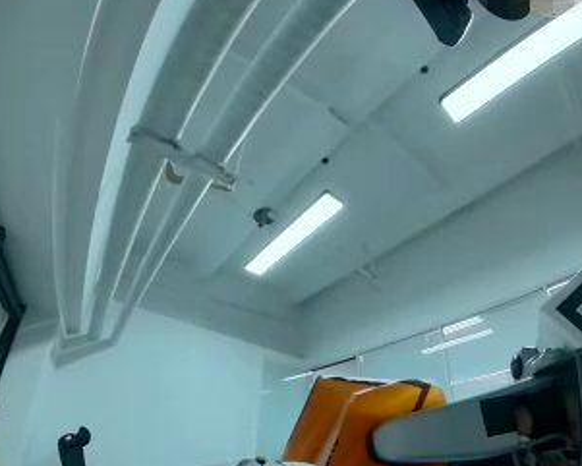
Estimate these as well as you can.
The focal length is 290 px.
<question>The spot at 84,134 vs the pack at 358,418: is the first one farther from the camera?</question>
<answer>Yes</answer>
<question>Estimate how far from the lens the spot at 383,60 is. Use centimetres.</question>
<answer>208.4 cm</answer>
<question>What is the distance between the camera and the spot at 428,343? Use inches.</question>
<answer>116.2 in</answer>
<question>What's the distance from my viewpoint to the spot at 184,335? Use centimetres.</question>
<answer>330.5 cm</answer>
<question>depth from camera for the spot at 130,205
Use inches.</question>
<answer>50.6 in</answer>
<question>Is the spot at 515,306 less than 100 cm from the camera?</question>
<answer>No</answer>
